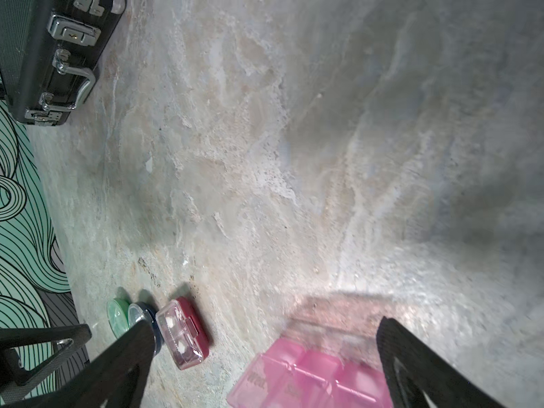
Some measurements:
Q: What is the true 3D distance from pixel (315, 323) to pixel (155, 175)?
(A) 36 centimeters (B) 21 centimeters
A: B
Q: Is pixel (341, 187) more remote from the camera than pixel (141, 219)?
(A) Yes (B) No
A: B
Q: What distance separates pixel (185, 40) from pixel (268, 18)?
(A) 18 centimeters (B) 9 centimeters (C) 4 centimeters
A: B
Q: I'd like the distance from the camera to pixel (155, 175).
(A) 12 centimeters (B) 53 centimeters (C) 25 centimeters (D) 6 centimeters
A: C
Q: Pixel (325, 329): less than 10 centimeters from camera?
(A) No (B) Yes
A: A
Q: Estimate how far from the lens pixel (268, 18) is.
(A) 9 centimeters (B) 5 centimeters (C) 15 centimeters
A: C
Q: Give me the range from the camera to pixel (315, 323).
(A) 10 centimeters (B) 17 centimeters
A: B
